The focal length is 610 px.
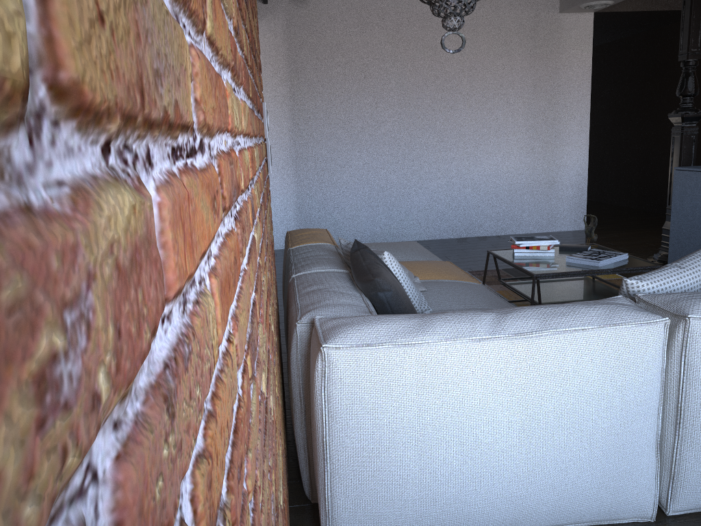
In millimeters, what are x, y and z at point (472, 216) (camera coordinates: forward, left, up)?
(6983, -1398, 585)

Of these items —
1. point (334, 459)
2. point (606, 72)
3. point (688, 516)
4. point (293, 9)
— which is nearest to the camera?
point (334, 459)

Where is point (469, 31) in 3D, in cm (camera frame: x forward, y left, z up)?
(656, -129, 254)

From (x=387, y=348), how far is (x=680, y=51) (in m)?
4.70

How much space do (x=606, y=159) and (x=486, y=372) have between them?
8.78m

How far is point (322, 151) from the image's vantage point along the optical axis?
6.64m

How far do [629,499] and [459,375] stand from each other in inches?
26.9

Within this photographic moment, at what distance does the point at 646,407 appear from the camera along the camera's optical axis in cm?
177

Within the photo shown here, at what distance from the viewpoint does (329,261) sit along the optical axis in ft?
9.04

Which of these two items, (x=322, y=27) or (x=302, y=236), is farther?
(x=322, y=27)

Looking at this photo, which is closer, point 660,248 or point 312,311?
point 312,311

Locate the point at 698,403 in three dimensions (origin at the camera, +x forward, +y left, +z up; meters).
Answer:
(1.78, -1.02, -0.40)

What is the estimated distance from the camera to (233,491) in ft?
1.26

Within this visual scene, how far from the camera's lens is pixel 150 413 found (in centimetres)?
19

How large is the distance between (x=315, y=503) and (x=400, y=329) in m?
0.74

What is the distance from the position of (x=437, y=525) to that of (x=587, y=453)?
477 mm

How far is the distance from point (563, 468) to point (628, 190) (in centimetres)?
812

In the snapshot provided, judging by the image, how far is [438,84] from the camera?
6.64m

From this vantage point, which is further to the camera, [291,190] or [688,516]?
[291,190]

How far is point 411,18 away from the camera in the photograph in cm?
646

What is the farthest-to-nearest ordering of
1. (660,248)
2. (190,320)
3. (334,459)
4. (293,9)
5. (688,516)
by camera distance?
(293,9) > (660,248) > (688,516) > (334,459) > (190,320)

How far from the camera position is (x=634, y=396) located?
175cm

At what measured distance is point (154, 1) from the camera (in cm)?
23
